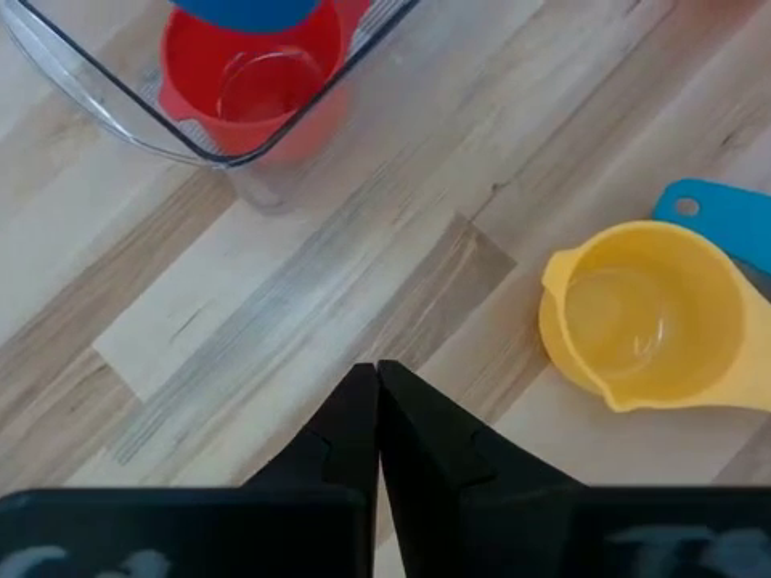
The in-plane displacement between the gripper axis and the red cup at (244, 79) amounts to 5.6 cm to the left and 6.9 cm up.
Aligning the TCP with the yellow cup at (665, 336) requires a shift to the right.
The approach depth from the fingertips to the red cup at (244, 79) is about 21.6 cm.
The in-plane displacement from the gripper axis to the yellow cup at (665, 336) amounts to 15.2 cm to the right and 4.8 cm down.
